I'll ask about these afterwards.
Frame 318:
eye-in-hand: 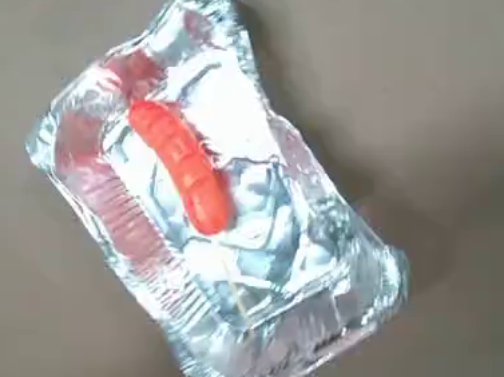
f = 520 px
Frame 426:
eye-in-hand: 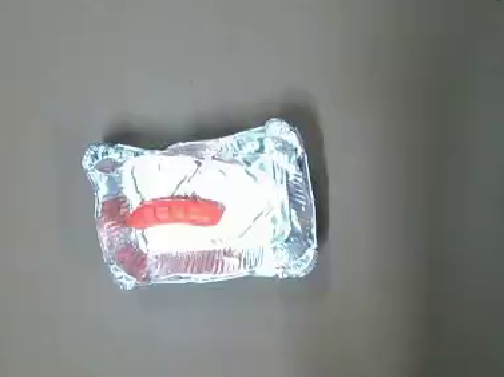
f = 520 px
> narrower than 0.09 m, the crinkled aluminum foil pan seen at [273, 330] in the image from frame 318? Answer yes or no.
No.
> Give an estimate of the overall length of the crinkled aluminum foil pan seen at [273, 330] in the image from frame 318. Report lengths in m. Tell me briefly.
It's 0.227 m long.
